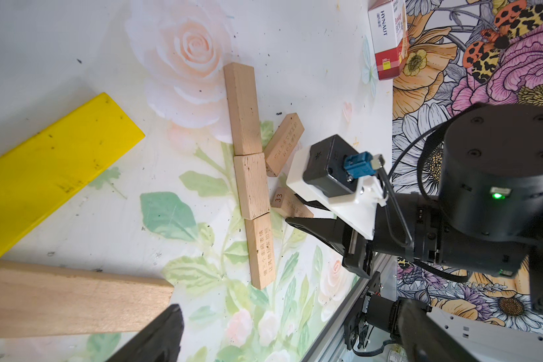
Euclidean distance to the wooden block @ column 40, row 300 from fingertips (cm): 13
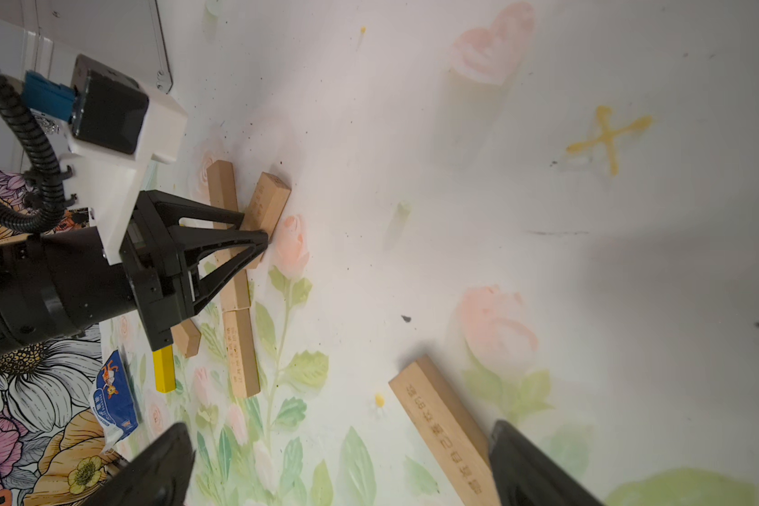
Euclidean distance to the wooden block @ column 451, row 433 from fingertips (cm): 9
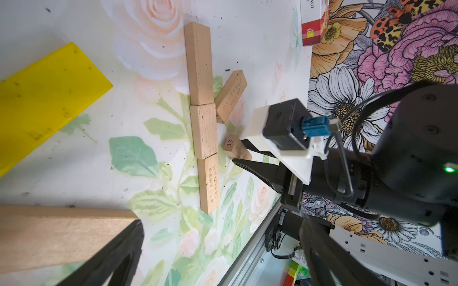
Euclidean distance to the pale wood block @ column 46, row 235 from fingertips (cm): 11
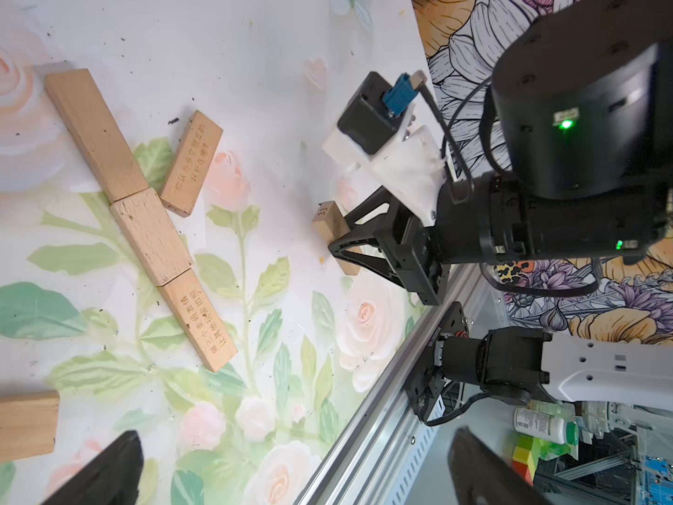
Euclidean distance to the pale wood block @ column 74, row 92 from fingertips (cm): 23
